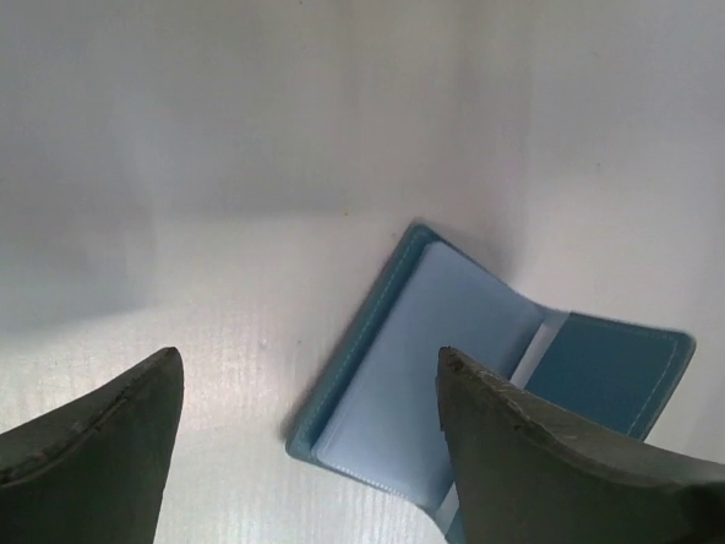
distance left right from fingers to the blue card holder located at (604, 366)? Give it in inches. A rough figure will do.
Right: 4 in.
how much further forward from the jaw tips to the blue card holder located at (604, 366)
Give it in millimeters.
19 mm.
